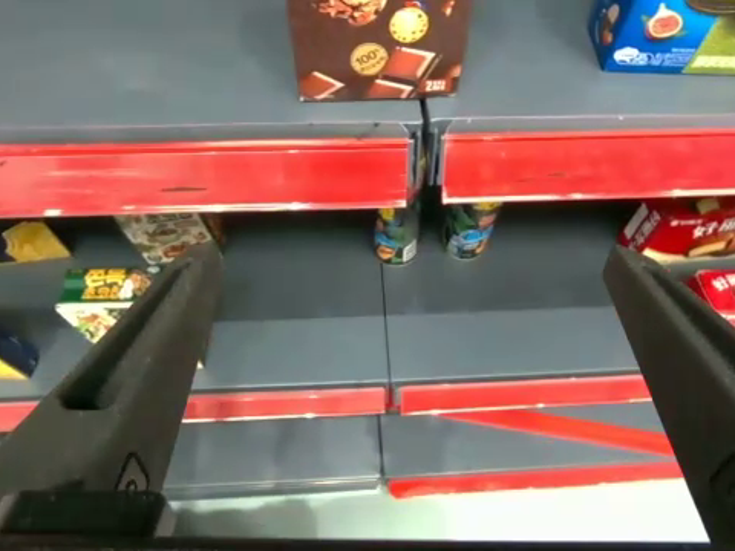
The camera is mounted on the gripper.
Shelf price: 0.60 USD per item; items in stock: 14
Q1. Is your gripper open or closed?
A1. It is open

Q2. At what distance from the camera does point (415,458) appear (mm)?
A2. about 891 mm

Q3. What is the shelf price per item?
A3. 0.60 USD

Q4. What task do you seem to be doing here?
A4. Reaching toward store shelves, probably to pick up or place a packaged item.

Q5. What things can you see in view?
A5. Shelves with red edges, boxes, cans, gripper fingers

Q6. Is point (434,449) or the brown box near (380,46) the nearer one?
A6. the brown box near (380,46)

